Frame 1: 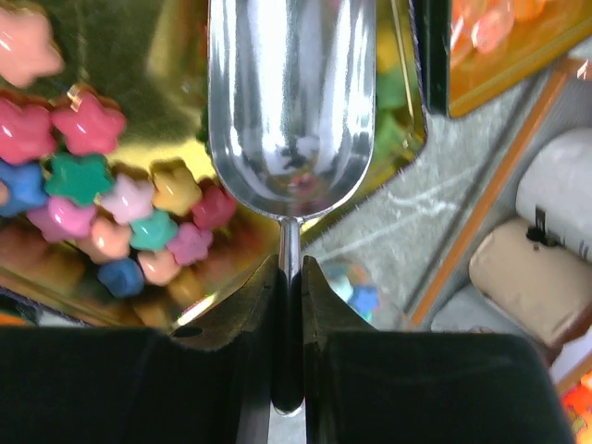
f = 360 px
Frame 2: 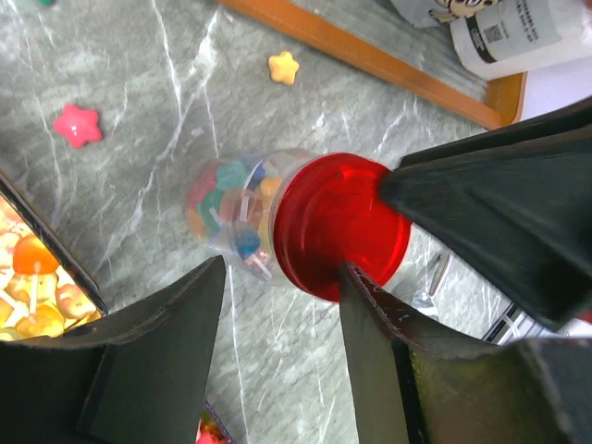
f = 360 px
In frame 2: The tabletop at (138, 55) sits twenty-two centimetres from the camera.
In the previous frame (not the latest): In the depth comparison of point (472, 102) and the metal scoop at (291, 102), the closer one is the metal scoop at (291, 102).
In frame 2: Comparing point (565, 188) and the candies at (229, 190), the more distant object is the candies at (229, 190).
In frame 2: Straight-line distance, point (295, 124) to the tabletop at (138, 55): twelve centimetres.
